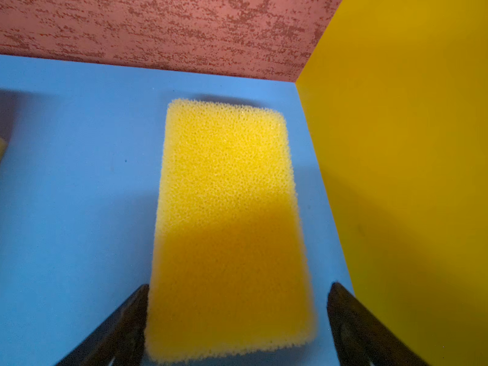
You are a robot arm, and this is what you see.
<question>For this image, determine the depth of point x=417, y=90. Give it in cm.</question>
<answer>9.0</answer>
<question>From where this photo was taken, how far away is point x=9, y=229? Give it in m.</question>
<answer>0.095</answer>
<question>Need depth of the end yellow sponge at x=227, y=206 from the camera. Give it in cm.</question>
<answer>9.5</answer>
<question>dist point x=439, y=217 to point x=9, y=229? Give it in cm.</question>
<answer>19.0</answer>
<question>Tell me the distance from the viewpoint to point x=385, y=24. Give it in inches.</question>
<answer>4.0</answer>
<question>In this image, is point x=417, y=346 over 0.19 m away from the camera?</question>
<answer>no</answer>
